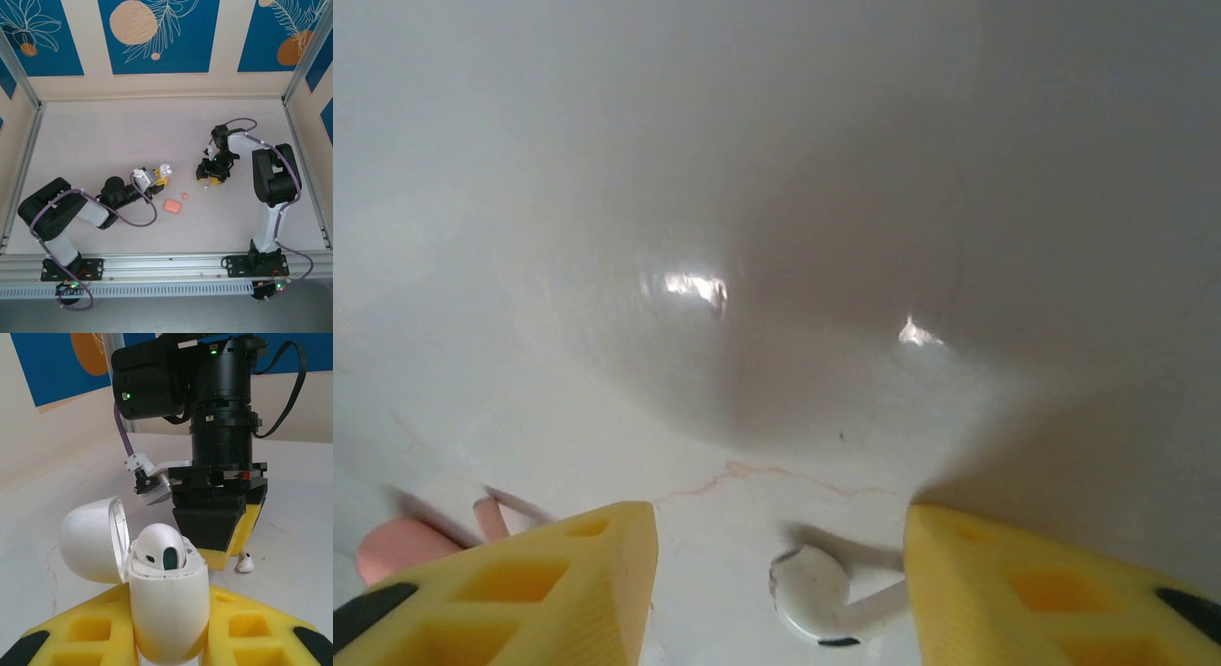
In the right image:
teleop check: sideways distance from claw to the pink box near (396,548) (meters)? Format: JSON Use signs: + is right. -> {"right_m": -0.123}
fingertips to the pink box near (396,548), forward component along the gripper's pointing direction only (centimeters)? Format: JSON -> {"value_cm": 5.3}
